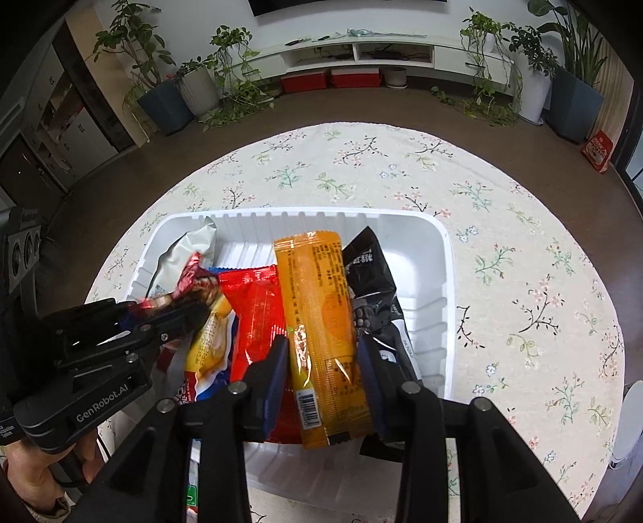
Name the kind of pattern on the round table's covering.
Small flowers and leafy sprigs
Which is nearer to us in this shot, the black packet at (370, 274) or the orange snack packet at (321, 322)?
The orange snack packet.
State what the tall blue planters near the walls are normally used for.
Holding growing plants
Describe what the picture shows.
Black grippers reach toward a white plastic tray of colourful packets on a round floral-covered table, with potted plants and a white cabinet in the background.
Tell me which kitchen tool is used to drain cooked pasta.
A colander
Where along the depth axis is the bright red packet at (257, 317), counting from the camera?
132 millimetres.
